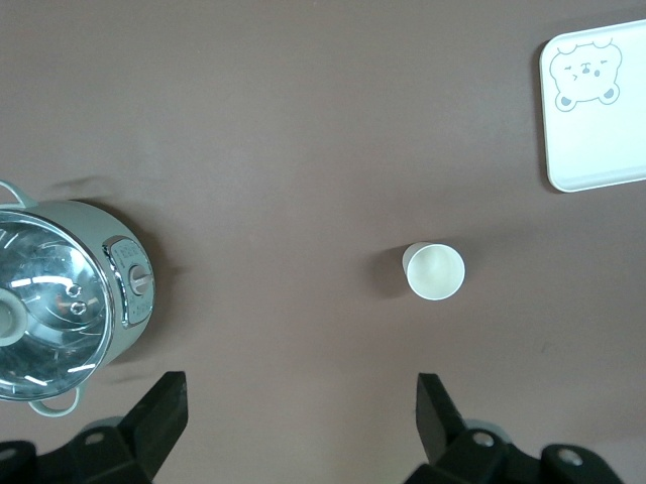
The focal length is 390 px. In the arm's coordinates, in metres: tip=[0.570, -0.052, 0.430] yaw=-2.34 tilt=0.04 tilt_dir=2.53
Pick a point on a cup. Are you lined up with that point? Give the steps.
Cup: at (434, 266)
Going straight down, the gripper lands at: (317, 249)
Gap right in the image ≈ 0.166 m
Gap up in the image ≈ -0.020 m
Image right, in the arm's axes = (cos(yaw), sin(yaw)) = (cos(-2.34), sin(-2.34)) = (-0.696, -0.718)
Image up, in the arm's axes = (-sin(yaw), cos(yaw)) = (0.718, -0.696)
Move = gap right · image right + gap up · image up = 0.166 · (-0.696, -0.718) + (-0.020) · (0.718, -0.696) = (-0.130, -0.105) m
Target = tip + move = (0.570, -0.052) + (-0.130, -0.105) = (0.440, -0.157) m
Length of the move = √((-0.130)² + (-0.105)²) = 0.167 m
Lined up (within 0.02 m)? 0.167 ≥ 0.02, so no
